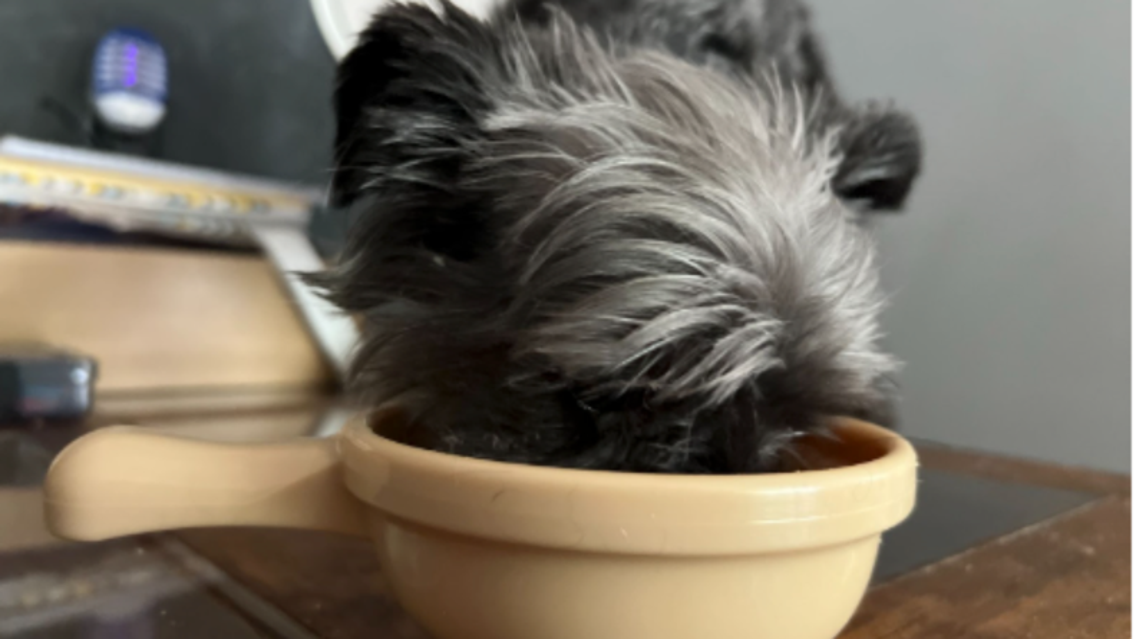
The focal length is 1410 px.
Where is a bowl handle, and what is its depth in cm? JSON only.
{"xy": [194, 484], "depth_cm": 34.2}
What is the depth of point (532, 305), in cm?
38.2
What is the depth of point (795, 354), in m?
0.372
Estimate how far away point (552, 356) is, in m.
0.361
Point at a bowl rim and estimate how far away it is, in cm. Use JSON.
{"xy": [631, 499], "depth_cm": 30.0}
